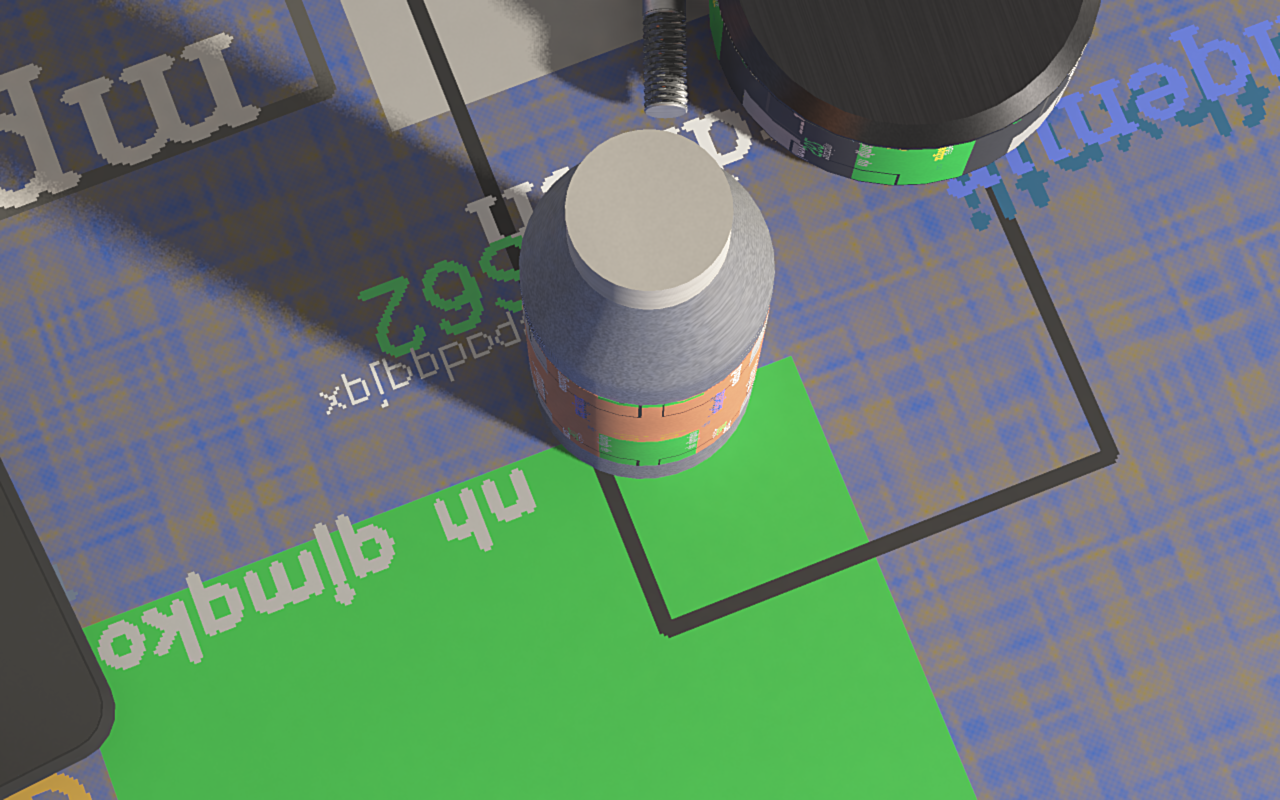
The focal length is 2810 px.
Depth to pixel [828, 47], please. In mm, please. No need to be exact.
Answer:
I'd say 602 mm.
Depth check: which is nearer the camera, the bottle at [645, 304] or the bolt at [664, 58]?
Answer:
It looks like the bottle is nearer.
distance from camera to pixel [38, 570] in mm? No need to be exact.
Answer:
I'd say 603 mm.
